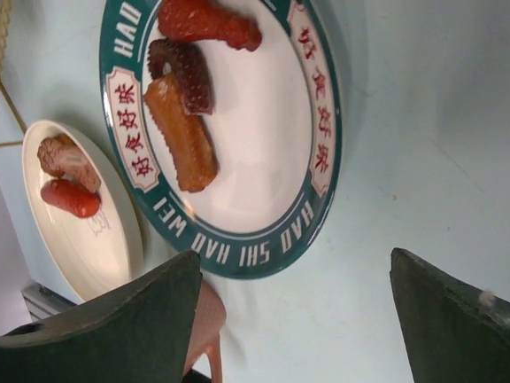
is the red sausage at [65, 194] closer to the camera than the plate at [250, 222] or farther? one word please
Farther

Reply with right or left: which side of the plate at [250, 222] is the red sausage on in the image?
Left

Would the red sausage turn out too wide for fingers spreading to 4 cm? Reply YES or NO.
NO

